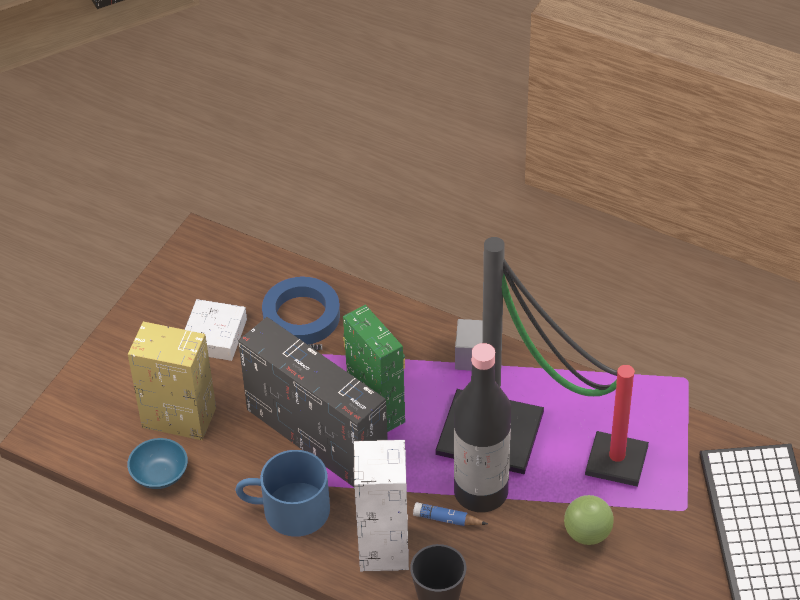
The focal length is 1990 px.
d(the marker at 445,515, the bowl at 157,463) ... 0.42 meters.
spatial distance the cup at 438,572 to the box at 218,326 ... 0.54 meters.
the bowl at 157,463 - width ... 0.08 meters.
